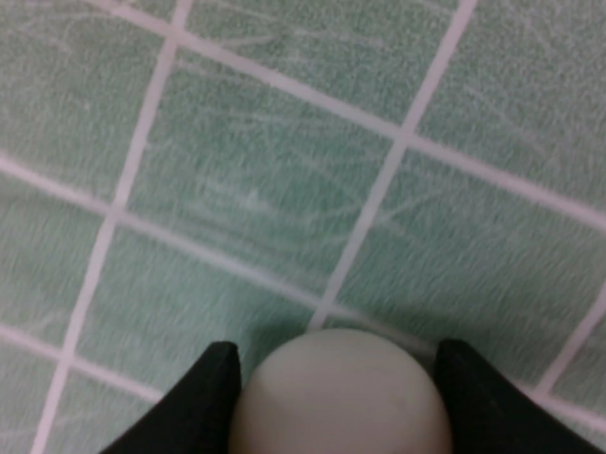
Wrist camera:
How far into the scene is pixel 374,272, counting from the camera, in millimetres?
114 millimetres

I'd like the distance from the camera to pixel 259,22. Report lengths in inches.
4.2 inches

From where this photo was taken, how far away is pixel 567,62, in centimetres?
10.2 centimetres

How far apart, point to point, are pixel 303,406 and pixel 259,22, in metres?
0.069 metres

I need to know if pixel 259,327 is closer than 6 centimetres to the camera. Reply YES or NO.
NO

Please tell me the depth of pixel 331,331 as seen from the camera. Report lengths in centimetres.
10.7 centimetres

